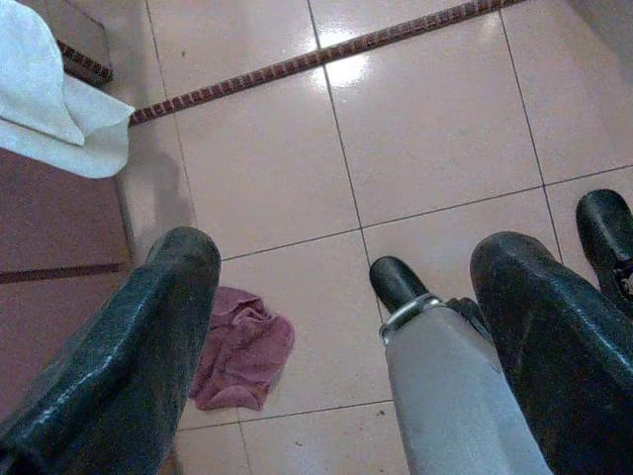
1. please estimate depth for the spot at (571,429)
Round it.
7 cm.
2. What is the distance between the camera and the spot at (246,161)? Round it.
71 cm.
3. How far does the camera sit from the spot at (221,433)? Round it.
75 cm.
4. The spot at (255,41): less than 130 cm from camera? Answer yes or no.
Yes.
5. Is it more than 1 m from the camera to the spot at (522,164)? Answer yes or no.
No.
